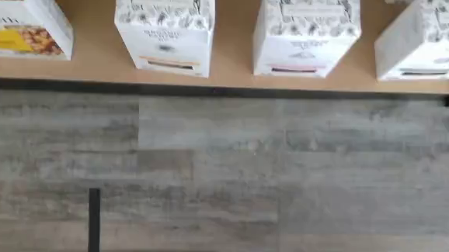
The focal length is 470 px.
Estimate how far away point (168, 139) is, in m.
0.829
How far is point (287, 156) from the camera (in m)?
0.828
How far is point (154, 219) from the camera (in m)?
0.808
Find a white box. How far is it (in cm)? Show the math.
Location: (164, 18)
Edges: (115, 20), (212, 32)
Size in the image = sqrt((212 - 115)^2 + (32 - 20)^2) = 98 px
Physical size ≈ 12.3 cm
Depth = focal length * physical size / size in the image = 470 * 12.3 / 98 = 59.0 cm
